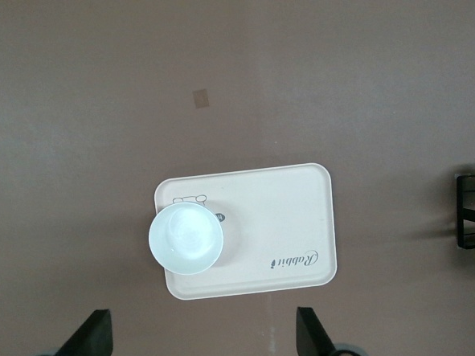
range to the tray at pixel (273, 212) from gripper tips	0.40 m
